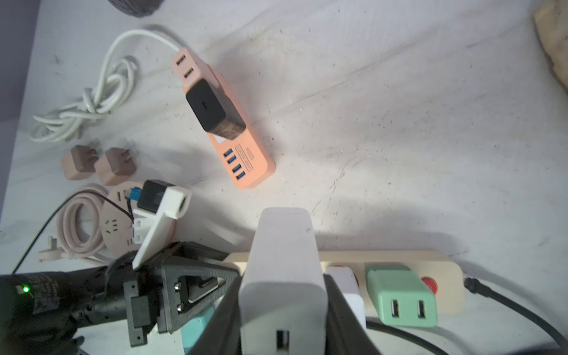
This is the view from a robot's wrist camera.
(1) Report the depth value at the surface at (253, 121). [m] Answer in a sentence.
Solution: The distance between the lens and the surface at (253, 121) is 0.274 metres.
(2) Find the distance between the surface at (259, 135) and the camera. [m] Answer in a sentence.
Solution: From the viewpoint of this photo, the surface at (259, 135) is 0.271 metres away.
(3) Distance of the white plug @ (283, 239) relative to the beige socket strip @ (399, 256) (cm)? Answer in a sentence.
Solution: The estimated distance from the white plug @ (283, 239) to the beige socket strip @ (399, 256) is 17.2 centimetres.
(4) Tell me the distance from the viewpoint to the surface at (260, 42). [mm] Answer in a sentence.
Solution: In camera coordinates, the surface at (260, 42) has a depth of 275 millimetres.
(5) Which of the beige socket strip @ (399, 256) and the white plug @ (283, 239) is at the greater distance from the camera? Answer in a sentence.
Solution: Between the beige socket strip @ (399, 256) and the white plug @ (283, 239), the object deeper in the scene is the beige socket strip.
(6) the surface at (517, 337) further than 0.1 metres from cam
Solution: Yes
